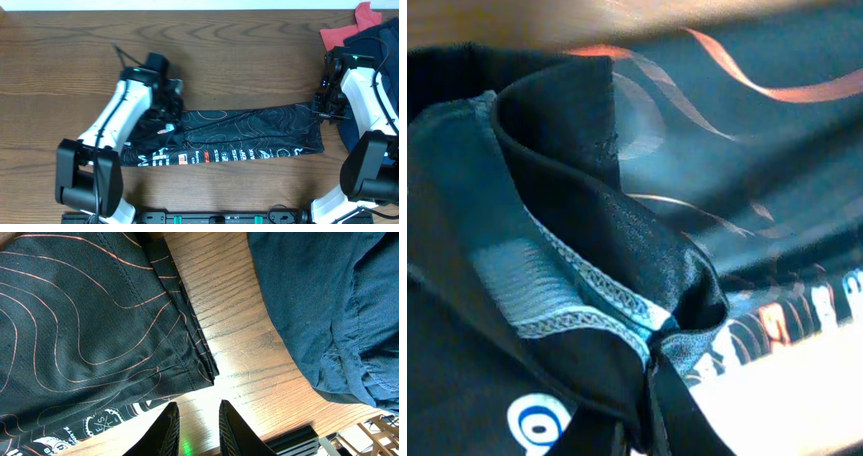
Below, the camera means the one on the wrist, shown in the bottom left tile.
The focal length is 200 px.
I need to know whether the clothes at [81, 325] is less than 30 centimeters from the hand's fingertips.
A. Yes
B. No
A

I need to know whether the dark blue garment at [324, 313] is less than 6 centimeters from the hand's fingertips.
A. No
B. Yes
A

